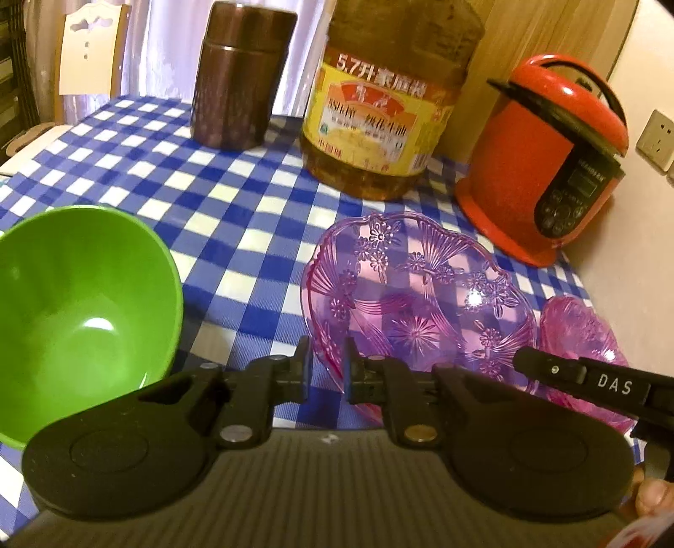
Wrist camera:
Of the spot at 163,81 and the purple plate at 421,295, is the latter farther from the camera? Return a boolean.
false
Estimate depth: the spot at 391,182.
I'd estimate 14.0 inches.
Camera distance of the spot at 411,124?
The depth is 11.6 inches.
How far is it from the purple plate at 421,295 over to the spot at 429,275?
The distance is about 0.7 inches.
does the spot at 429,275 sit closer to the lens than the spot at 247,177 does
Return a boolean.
true
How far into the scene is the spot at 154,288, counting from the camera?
6.1 inches.
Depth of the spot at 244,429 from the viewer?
2.4 inches, roughly.
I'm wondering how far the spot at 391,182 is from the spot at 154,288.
It comes to 11.3 inches.
